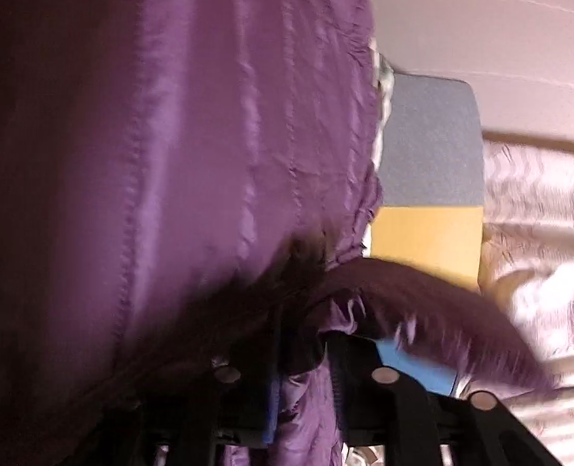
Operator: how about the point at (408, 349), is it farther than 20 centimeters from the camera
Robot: nope
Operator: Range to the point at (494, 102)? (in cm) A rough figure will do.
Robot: about 93 centimeters
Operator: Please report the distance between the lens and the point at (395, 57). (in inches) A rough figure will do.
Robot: about 40 inches
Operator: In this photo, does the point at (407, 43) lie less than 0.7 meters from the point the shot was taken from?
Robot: nope
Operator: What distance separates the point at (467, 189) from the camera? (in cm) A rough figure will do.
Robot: about 85 centimeters
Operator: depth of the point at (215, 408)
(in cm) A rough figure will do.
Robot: about 6 centimeters
